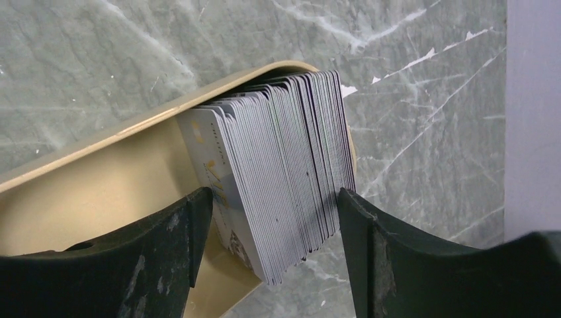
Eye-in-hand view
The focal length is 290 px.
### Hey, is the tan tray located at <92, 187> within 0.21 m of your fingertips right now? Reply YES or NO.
YES

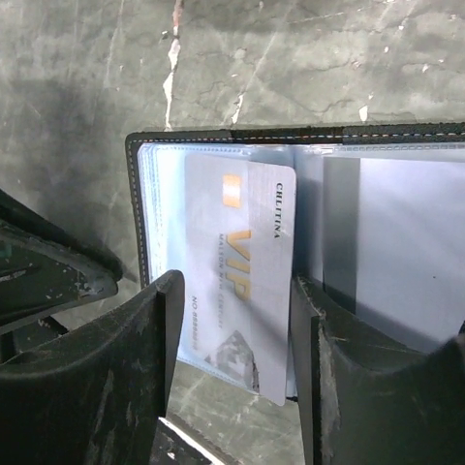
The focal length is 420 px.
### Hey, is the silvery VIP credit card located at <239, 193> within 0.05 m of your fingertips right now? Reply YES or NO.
YES

